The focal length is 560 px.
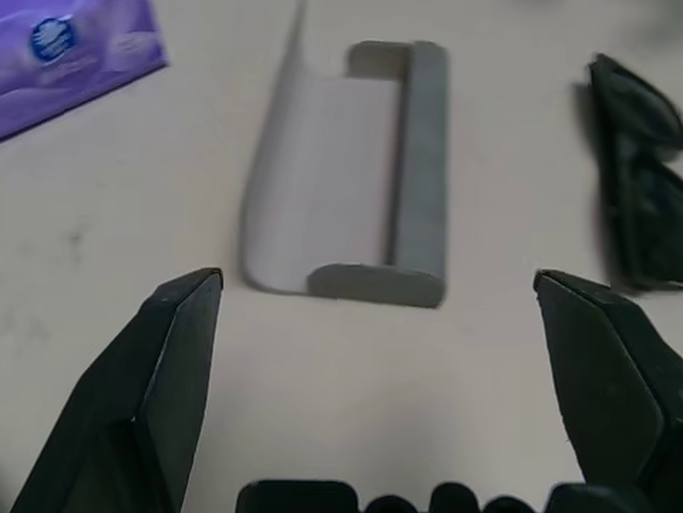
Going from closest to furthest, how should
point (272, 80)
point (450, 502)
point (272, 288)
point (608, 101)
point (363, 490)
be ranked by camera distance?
point (450, 502)
point (363, 490)
point (272, 288)
point (608, 101)
point (272, 80)

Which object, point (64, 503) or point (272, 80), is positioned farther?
point (272, 80)

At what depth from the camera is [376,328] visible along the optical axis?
0.231 metres

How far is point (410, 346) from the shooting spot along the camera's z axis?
226mm

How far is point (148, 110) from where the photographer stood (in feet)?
1.030

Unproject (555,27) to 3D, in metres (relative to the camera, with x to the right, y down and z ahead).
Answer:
(0.135, -0.144, 0.351)

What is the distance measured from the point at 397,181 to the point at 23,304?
176 millimetres

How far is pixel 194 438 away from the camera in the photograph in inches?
3.87

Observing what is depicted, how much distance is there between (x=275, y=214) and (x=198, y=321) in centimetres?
16.3

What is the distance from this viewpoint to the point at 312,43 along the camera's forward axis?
347mm

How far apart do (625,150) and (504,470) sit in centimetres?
16.7

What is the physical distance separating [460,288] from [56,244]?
186 mm

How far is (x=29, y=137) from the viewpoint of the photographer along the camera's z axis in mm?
302

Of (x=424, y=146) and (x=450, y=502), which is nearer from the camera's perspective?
(x=450, y=502)

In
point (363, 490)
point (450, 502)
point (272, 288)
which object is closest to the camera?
point (450, 502)

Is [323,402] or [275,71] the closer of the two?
[323,402]

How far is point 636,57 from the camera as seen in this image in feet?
1.087

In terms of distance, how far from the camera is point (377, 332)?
0.230m

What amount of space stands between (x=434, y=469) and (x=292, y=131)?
0.606ft

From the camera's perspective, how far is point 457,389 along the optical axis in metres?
0.215

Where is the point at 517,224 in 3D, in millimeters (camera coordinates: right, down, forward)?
(82, -15, 261)

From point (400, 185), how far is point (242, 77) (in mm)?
138

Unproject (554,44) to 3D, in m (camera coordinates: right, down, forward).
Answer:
(0.130, -0.129, 0.340)
